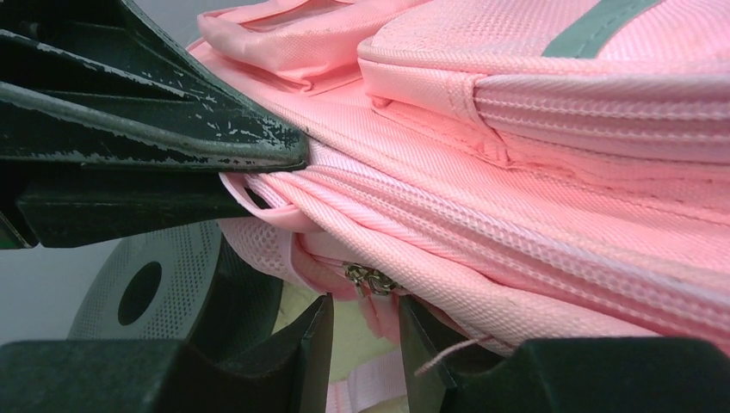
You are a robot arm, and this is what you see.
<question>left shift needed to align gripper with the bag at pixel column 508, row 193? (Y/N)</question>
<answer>N</answer>
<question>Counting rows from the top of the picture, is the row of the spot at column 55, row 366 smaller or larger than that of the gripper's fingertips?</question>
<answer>Larger</answer>
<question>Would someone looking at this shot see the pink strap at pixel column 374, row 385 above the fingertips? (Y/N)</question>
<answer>N</answer>
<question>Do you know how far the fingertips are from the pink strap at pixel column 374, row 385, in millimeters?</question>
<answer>About 101 mm</answer>
